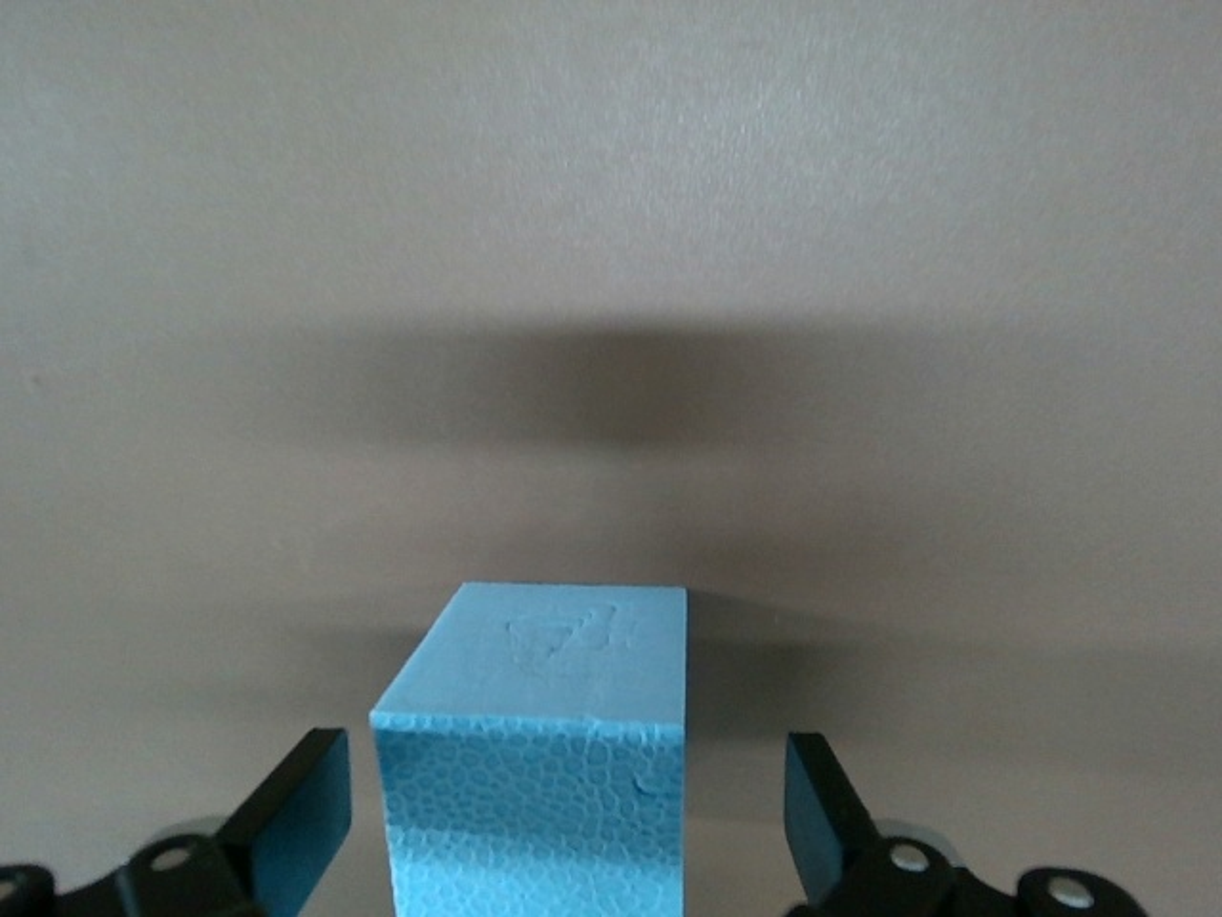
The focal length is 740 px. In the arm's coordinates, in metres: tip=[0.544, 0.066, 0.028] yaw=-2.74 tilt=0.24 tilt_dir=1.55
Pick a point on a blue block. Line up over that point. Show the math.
Blue block: at (527, 730)
Going straight down, the gripper lands at: (570, 746)
Error right in the picture ≈ -0.002 m
Error up in the picture ≈ 0.025 m
Picture right, in the arm's axes = (cos(yaw), sin(yaw)) = (cos(-2.74), sin(-2.74)) = (-0.920, -0.391)
Picture up, in the arm's axes = (-sin(yaw), cos(yaw)) = (0.391, -0.920)
Move = error right × picture right + error up × picture up = -0.002 × (-0.920, -0.391) + 0.025 × (0.391, -0.920) = (0.012, -0.022) m
Goal = tip + move = (0.544, 0.066) + (0.012, -0.022) = (0.556, 0.044) m
Distance to move = √(0.012² + (-0.022)²) = 0.025 m
Lined up before moving (within 0.02 m)? 0.025 ≥ 0.02, so no
